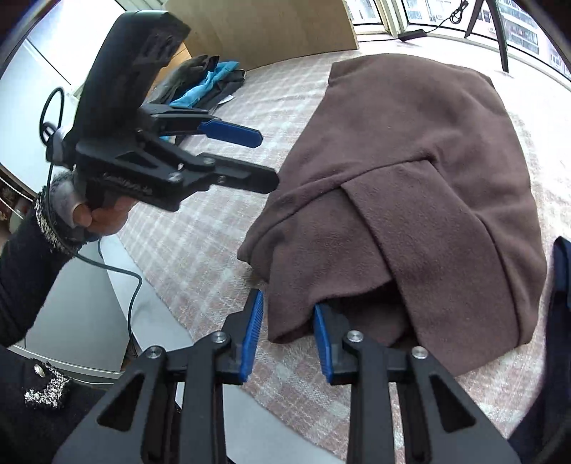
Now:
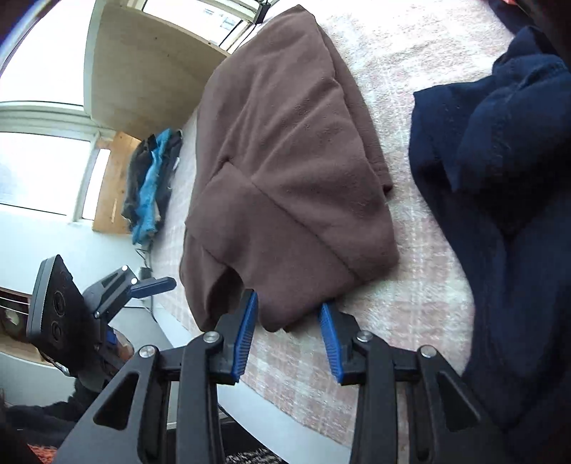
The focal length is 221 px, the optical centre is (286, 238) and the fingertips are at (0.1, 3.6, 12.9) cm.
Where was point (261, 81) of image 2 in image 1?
[482, 124]
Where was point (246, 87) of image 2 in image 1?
[456, 111]
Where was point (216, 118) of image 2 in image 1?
[410, 107]
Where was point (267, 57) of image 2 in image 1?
[479, 104]
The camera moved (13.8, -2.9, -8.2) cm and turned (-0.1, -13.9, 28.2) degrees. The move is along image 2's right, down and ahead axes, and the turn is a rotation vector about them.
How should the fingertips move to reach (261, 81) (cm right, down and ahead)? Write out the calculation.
Same point in image 1: (482, 124)
Lens distortion: too large to triangulate
Depth ≈ 15.2 cm
Right of the camera ≈ -2.1 cm
Down from the camera ≈ -13.5 cm
Offset = (right, down, depth) − fingertips = (-2.1, -13.5, 15.2) − (0.1, 3.6, 12.9) = (-2.2, -17.1, 2.3) cm
Between the fingers? no
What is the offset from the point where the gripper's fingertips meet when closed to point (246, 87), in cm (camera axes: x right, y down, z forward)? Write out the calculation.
Same point in image 1: (456, 111)
Lens distortion: too large to triangulate
Depth ≈ 17.1 cm
Right of the camera ≈ -3.8 cm
Down from the camera ≈ -14.4 cm
Offset = (right, down, depth) − fingertips = (-3.8, -14.4, 17.1) − (0.1, 3.6, 12.9) = (-3.9, -18.0, 4.2) cm
Between the fingers? no
